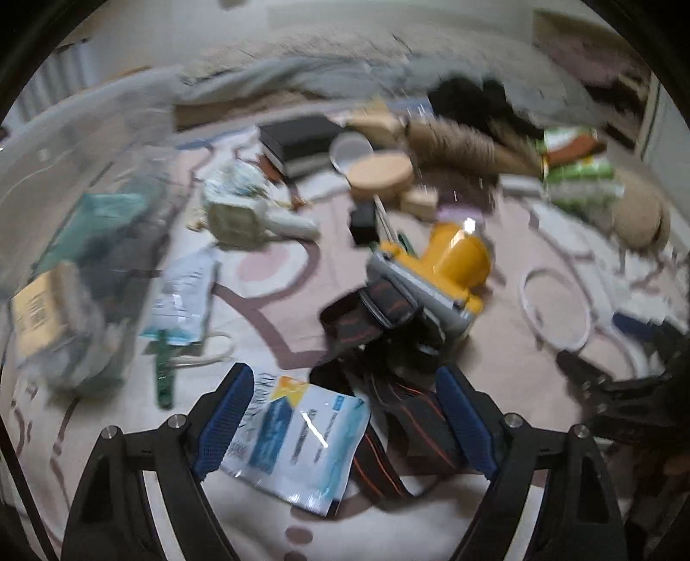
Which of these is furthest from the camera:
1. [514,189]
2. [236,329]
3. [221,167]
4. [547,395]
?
[221,167]

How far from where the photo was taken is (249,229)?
0.733 feet

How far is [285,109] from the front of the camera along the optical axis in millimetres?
576

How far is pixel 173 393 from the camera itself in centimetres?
14.5

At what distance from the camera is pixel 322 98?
1.939 feet

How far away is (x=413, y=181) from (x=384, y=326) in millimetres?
173

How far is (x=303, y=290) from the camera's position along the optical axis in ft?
0.642

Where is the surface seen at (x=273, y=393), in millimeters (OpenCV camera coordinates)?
(-40, 57, 144)

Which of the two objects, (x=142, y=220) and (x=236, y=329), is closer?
(x=236, y=329)

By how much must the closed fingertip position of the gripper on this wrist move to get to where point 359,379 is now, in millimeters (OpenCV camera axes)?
(10, 14, 18)

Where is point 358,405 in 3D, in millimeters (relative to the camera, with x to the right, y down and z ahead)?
(9, 60, 136)

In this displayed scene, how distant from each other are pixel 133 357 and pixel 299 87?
74.3 centimetres

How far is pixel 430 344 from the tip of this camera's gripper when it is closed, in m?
0.048

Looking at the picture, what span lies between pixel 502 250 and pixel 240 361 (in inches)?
9.09

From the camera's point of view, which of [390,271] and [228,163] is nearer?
[390,271]

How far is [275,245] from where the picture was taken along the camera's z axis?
23.1 cm

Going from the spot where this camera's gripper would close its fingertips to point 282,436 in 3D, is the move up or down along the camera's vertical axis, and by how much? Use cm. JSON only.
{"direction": "down", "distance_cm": 4.3}

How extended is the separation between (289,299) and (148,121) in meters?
0.254

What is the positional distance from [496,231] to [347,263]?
0.151 meters

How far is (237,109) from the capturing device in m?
0.580

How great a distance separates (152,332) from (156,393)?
2.05 inches

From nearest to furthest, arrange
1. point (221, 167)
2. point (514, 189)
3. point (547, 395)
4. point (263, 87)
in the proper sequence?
point (547, 395) → point (514, 189) → point (221, 167) → point (263, 87)

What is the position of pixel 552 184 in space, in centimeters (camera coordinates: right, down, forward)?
(25.9, -13.8, 22.9)

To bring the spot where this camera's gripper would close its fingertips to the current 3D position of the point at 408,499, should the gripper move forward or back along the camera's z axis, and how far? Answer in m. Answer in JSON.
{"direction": "back", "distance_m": 0.027}

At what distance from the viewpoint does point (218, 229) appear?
230 millimetres

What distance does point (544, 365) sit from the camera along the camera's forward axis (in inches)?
5.42

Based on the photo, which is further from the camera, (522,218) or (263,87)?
(263,87)
